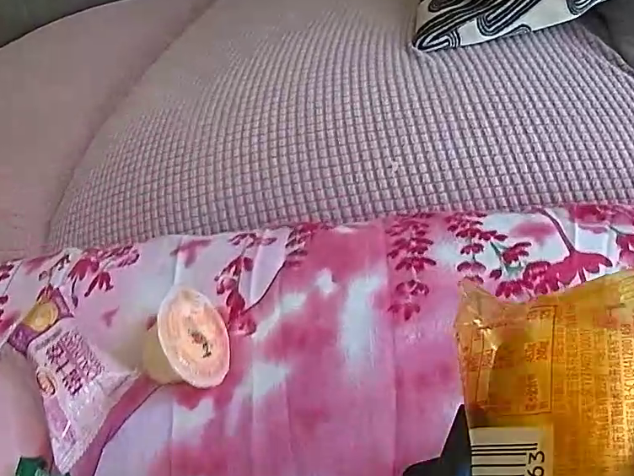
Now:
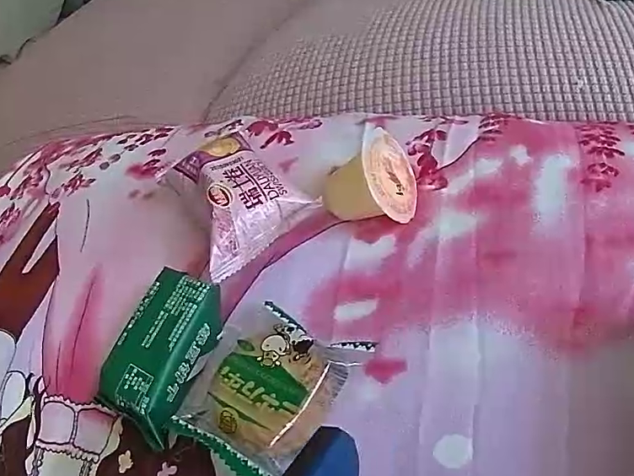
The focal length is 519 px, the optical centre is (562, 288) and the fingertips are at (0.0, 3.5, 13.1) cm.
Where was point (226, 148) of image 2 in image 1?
[46, 317]
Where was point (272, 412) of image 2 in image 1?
out of view
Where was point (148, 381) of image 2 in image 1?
out of view
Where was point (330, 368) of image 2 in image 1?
out of view
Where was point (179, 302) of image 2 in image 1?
out of view
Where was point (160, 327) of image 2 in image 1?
out of view
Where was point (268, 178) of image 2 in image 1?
[85, 354]
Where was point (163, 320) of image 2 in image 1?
out of view
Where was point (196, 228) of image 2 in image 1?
[41, 399]
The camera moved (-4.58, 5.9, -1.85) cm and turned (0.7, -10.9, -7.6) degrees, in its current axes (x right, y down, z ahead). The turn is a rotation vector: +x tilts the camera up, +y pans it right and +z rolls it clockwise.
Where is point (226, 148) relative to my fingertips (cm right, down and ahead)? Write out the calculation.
Same point in image 1: (46, 317)
Lens distortion: too large to triangulate
Estimated depth ≈ 22.6 cm
Right of the camera ≈ -17.8 cm
Down from the camera ≈ -7.4 cm
From the fingertips = (right, down, depth) − fingertips = (-17.8, -7.4, 22.6) − (0.0, 3.5, 13.1) = (-17.8, -10.9, 9.5) cm
Is that point where the fingertips would close? no
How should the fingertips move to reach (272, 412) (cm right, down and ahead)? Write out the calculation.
Same point in image 1: out of view, so can't triangulate
Estimated depth ≈ 16.1 cm
Right of the camera ≈ -10.4 cm
Down from the camera ≈ 4.4 cm
From the fingertips = (right, down, depth) − fingertips = (-10.4, 4.4, 16.1) − (0.0, 3.5, 13.1) = (-10.4, 0.9, 3.0) cm
Is that point where the fingertips would close? no
